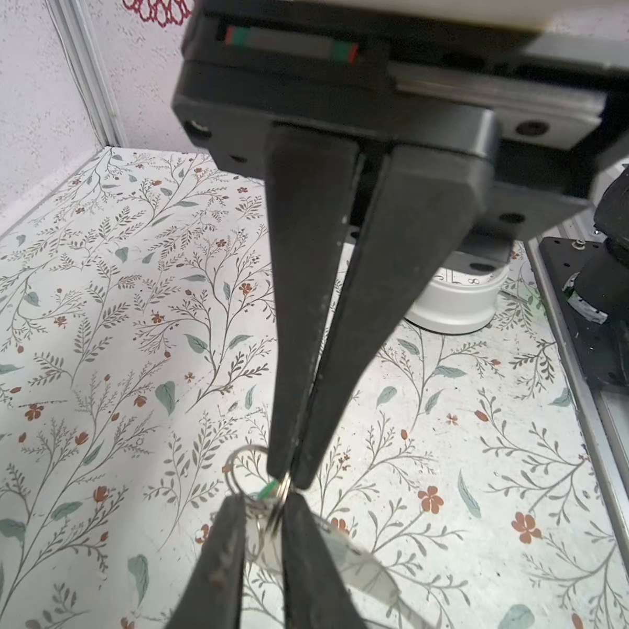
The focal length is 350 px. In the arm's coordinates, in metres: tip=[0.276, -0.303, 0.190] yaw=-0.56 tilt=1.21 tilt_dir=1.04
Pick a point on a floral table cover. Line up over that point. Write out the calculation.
Floral table cover: at (8, 488)
Going straight down, the gripper lands at: (282, 599)
Error right in the picture ≈ -0.221 m
Error up in the picture ≈ 0.073 m
Picture right, in the arm's axes = (cos(yaw), sin(yaw)) = (cos(-0.56), sin(-0.56)) = (0.847, -0.531)
Picture up, in the arm's axes = (-sin(yaw), cos(yaw)) = (0.531, 0.847)
Move = error right · picture right + error up · picture up = -0.221 · (0.847, -0.531) + 0.073 · (0.531, 0.847) = (-0.148, 0.179) m
New position = tip + move = (0.276, -0.303) + (-0.148, 0.179) = (0.128, -0.124) m
Distance to move = √((-0.148)² + 0.179²) = 0.232 m
Lined up to begin with (within 0.02 m)? 0.232 ≥ 0.02, so no
